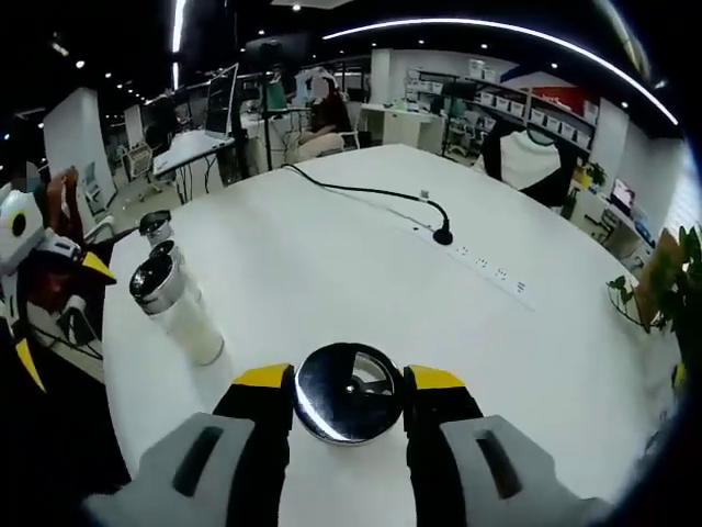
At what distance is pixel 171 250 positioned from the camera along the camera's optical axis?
22.4 centimetres

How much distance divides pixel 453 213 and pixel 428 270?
0.732ft

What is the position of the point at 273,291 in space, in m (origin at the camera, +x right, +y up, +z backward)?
(-0.100, -0.038, -0.302)

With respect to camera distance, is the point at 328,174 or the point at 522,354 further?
the point at 328,174

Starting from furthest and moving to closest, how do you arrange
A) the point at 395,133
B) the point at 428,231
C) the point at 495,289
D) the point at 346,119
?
the point at 395,133, the point at 346,119, the point at 428,231, the point at 495,289

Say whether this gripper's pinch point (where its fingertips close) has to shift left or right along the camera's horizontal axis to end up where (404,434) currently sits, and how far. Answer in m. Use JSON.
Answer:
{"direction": "right", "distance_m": 0.042}

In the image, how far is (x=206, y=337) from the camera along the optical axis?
19.9cm

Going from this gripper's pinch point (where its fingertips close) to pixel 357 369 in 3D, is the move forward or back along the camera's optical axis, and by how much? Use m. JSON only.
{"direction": "back", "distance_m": 0.024}

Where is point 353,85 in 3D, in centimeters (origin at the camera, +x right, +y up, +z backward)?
(17.4, 472.2, -481.2)

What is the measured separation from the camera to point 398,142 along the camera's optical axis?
3061 mm

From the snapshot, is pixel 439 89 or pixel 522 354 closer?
pixel 522 354

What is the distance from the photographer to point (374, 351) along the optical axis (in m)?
0.111

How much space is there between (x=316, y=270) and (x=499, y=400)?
0.979 ft

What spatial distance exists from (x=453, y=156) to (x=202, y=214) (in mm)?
4303

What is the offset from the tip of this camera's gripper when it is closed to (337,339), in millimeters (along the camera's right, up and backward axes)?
(-22, -31, -123)

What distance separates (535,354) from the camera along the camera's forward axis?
217mm

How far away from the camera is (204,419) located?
50mm

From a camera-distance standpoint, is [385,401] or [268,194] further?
[268,194]

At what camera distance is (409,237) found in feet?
1.315

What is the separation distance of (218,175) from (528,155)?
2179mm

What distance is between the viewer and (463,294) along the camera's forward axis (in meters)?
0.301

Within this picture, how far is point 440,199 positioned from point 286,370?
0.548 m

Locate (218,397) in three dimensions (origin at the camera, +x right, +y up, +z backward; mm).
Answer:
(-135, -142, -185)

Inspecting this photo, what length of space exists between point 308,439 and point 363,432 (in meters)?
0.131

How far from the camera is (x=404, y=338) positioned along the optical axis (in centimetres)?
25.2

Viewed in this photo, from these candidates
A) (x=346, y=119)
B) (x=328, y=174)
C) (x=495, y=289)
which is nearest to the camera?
(x=495, y=289)

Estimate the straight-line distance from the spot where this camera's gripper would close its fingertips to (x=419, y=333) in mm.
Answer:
151
